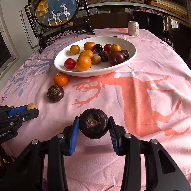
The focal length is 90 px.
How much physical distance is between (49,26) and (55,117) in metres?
0.610

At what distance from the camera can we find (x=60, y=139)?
0.233ft

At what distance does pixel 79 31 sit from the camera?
0.521 m

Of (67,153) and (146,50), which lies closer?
(67,153)

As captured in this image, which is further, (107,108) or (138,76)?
(138,76)

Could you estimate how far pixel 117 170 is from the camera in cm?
8.6

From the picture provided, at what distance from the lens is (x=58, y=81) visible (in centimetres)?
19.8

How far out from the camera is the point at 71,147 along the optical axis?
0.224ft

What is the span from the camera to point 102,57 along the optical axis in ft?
0.746

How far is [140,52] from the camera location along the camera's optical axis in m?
0.262

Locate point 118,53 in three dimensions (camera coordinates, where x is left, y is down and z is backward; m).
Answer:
(-0.055, -0.098, -0.192)

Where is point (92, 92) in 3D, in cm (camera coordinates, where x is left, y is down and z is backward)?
(0.6, -0.6, -18.6)

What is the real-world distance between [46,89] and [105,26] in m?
1.184

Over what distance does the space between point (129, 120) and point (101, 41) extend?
321 mm

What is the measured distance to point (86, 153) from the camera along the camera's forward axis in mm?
110

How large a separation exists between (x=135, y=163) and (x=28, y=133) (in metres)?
0.199

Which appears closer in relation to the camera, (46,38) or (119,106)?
(119,106)
